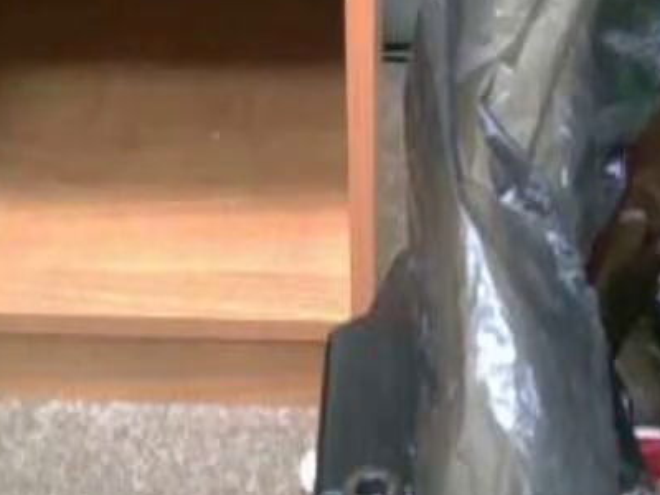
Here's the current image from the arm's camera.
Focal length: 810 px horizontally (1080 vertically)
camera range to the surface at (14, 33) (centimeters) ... 64
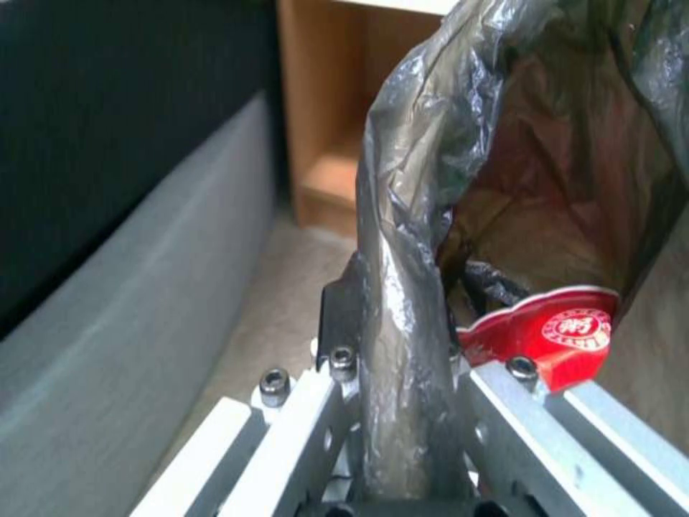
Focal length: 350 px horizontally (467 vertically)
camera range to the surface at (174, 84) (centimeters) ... 34
